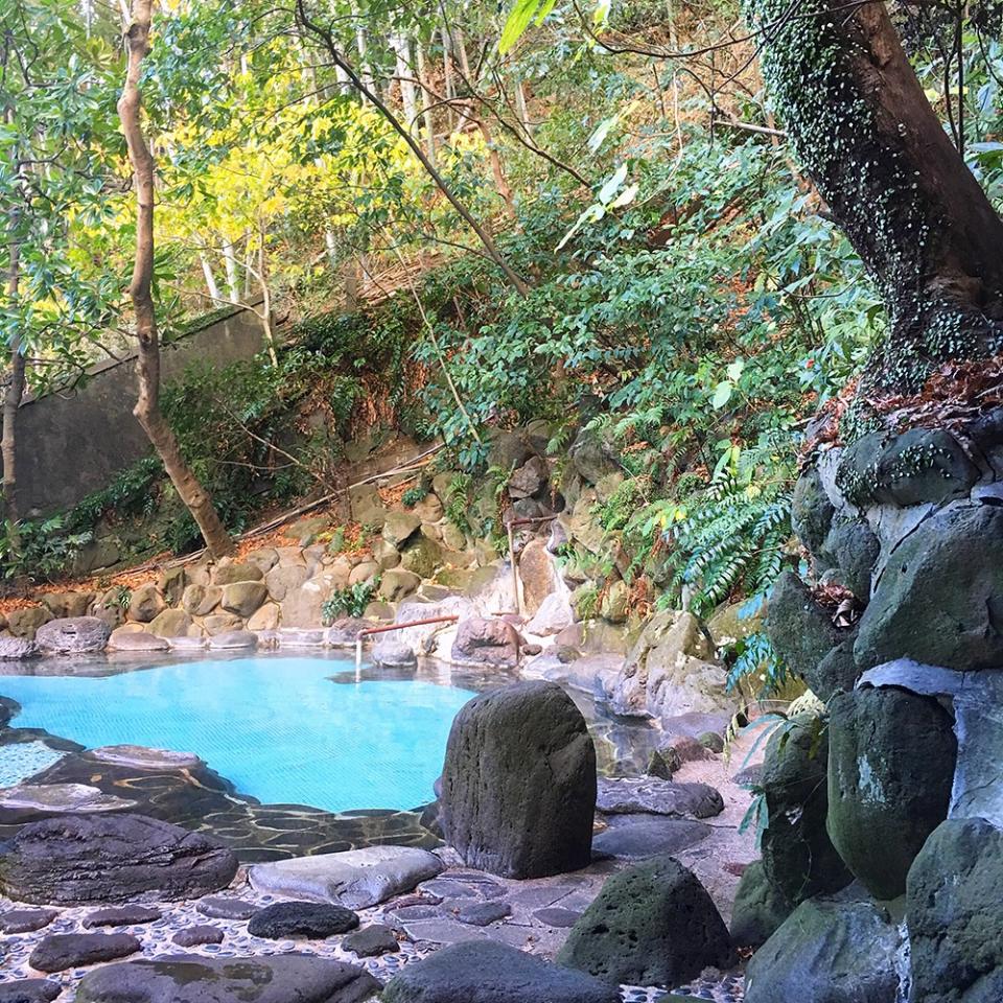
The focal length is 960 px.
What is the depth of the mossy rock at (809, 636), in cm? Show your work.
Endpoints: (768, 598), (837, 684)
Actual span: about 31.5 cm
Apparent span = sqrt((837 - 768)^2 + (684 - 598)^2) = 110 px
Distance = focal length * actual span / apparent span = 960 * 31.5 / 110 = 274.9 cm
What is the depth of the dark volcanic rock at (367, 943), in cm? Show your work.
Endpoints: (341, 948), (396, 935)
Actual span: about 19.4 cm
Apparent span = sqrt((396 - 341)^2 + (948 - 935)^2) = 57 px
Distance = focal length * actual span / apparent span = 960 * 19.4 / 57 = 326.7 cm
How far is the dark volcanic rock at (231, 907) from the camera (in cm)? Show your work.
Endpoints: (196, 903), (257, 910)
Actual span: about 24.0 cm
Apparent span = sqrt((257 - 196)^2 + (910 - 903)^2) = 61 px
Distance = focal length * actual span / apparent span = 960 * 24.0 / 61 = 377.7 cm
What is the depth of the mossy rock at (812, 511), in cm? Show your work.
Endpoints: (817, 471), (805, 548)
Actual span: about 23.7 cm
Apparent span = sqrt((817 - 805)^2 + (548 - 471)^2) = 78 px
Distance = focal length * actual span / apparent span = 960 * 23.7 / 78 = 291.7 cm
